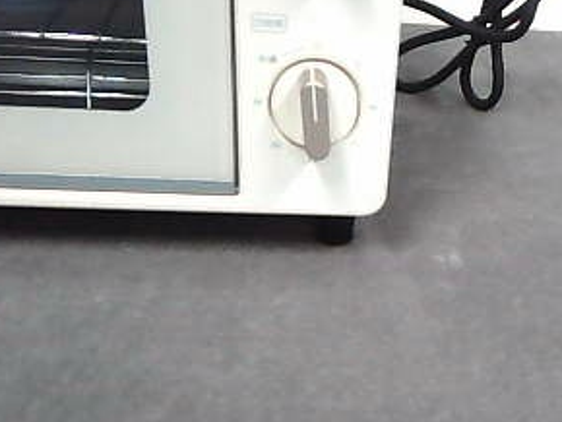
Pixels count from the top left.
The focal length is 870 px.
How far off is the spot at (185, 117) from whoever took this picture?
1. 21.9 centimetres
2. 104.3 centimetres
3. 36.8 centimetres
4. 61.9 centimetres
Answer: 3.
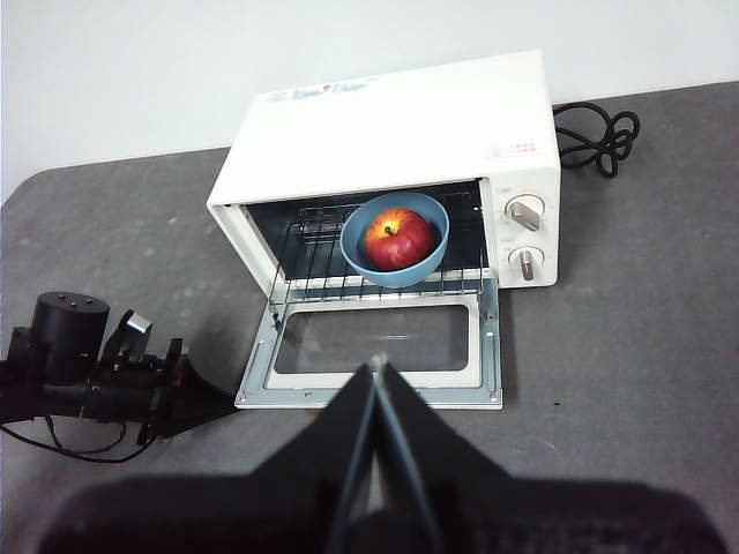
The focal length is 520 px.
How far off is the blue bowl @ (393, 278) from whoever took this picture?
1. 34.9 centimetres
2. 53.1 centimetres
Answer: 2.
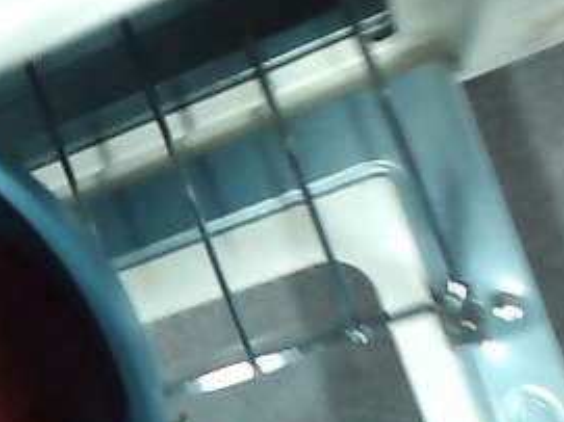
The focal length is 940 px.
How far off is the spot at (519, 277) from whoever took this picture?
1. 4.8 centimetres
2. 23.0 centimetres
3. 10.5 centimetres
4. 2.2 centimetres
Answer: 2.
